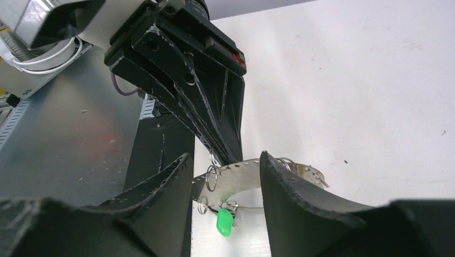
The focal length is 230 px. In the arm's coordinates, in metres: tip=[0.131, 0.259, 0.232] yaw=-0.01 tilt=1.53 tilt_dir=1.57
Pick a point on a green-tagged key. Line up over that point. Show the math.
Green-tagged key: at (225, 219)
Going straight down, the gripper lands at: (236, 186)
Offset right in the image ≈ -0.032 m
Offset up in the image ≈ 0.009 m (measured parallel to the ground, though from here the point appears below the landing spot)
Image right, in the arm's axes = (cos(yaw), sin(yaw)) = (cos(-0.01), sin(-0.01)) = (1.000, -0.010)
Image up, in the arm's axes = (-sin(yaw), cos(yaw)) = (0.010, 1.000)
Move = offset right × image right + offset up × image up = -0.032 × (1.000, -0.010) + 0.009 × (0.010, 1.000) = (-0.032, 0.009) m
Goal = tip + move = (0.131, 0.259) + (-0.032, 0.009) = (0.099, 0.268) m
Distance to move = √((-0.032)² + 0.009²) = 0.033 m
Lined up to begin with (within 0.02 m)? 0.033 ≥ 0.02, so no
